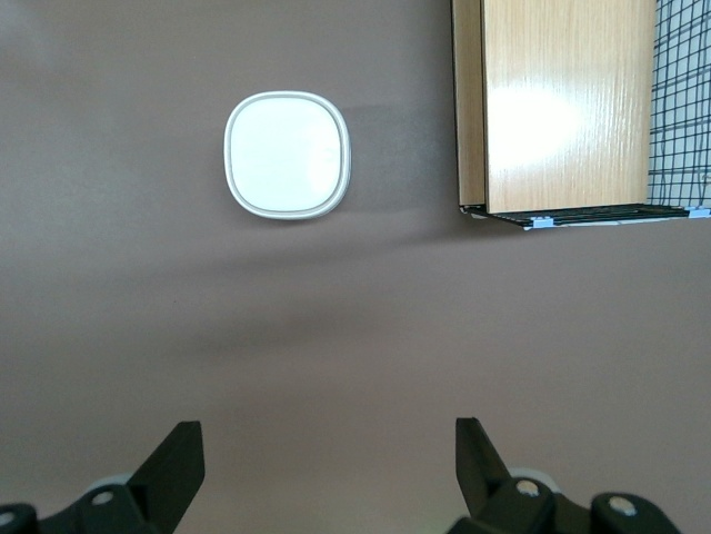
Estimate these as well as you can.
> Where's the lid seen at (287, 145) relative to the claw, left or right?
left
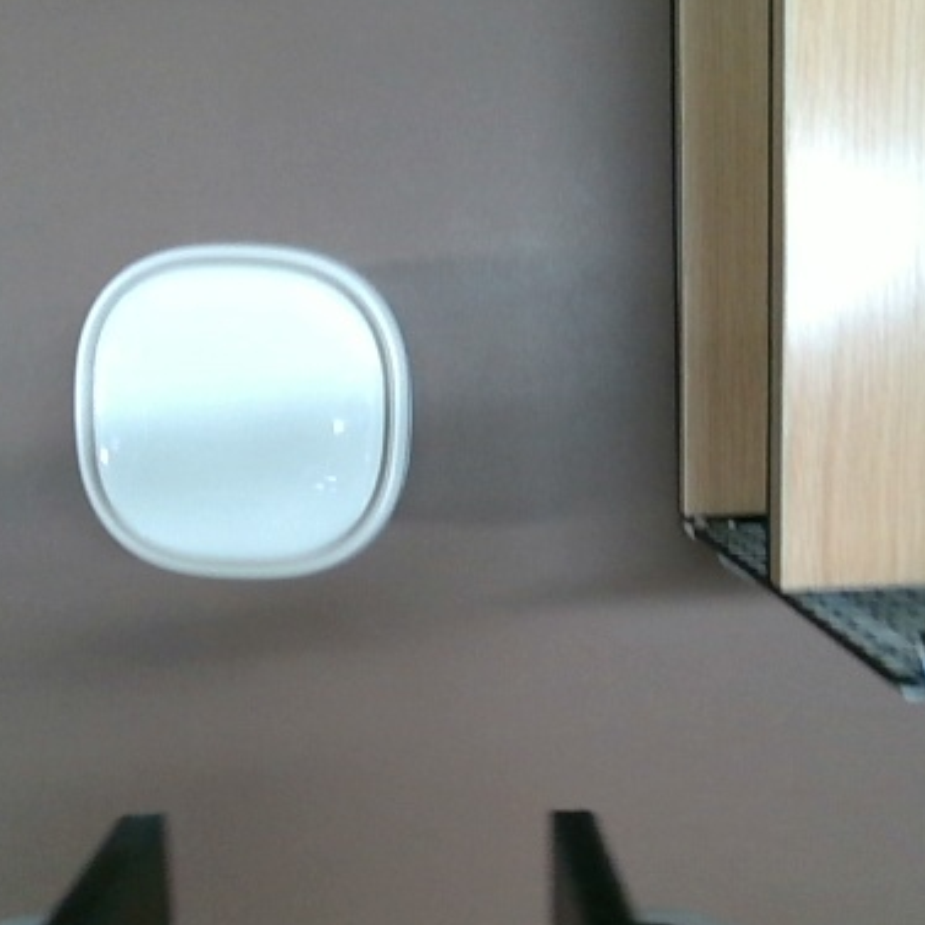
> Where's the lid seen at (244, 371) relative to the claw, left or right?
left
